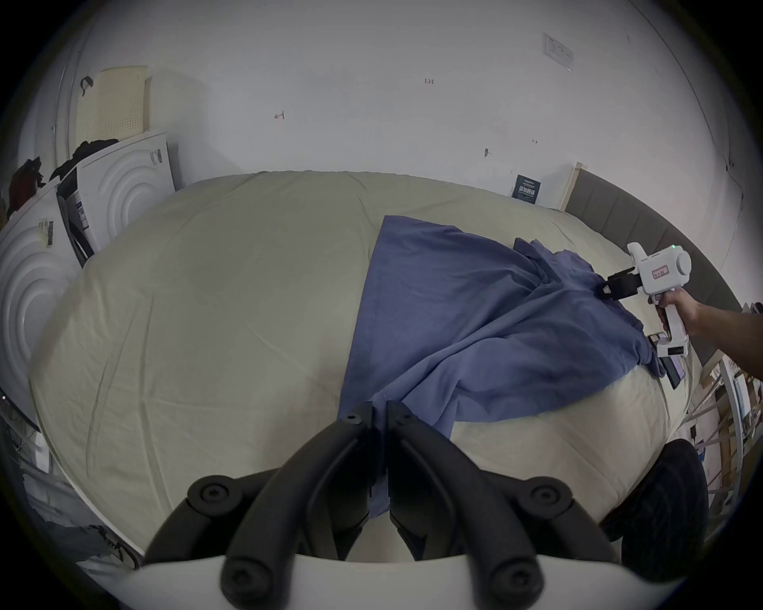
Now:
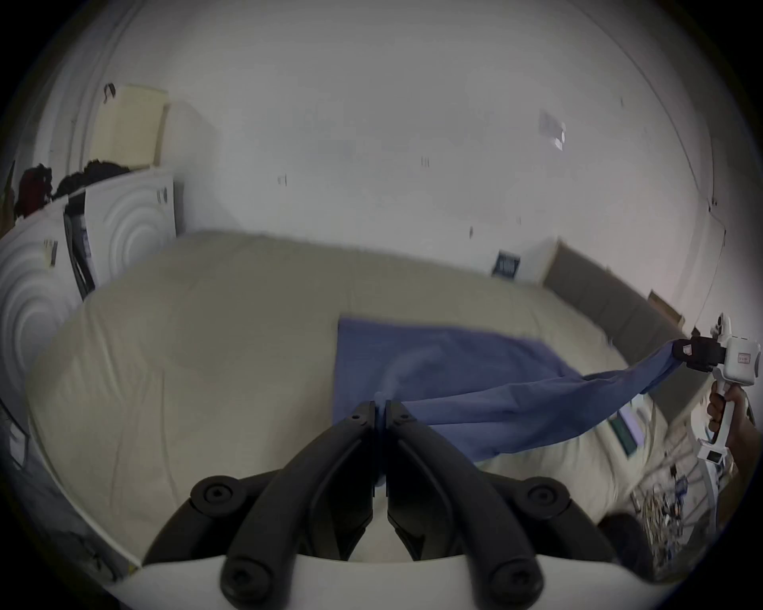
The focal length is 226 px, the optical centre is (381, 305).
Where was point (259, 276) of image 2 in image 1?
[260, 200]
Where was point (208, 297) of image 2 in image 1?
[204, 225]
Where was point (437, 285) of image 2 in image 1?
[457, 199]
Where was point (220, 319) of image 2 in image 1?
[216, 239]
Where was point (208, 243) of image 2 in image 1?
[206, 188]
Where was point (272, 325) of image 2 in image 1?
[274, 234]
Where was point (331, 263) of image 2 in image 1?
[339, 183]
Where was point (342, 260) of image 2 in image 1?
[351, 181]
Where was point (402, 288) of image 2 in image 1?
[419, 199]
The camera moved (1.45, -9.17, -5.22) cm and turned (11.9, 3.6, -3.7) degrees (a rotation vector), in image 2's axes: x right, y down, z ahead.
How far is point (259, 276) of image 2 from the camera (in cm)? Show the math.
Match in image 1: (260, 200)
Lens distortion: too large to triangulate
Depth by eye ~ 49.6 cm
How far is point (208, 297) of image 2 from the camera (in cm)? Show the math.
Match in image 1: (204, 225)
Lens distortion: too large to triangulate
Depth by eye ~ 39.2 cm
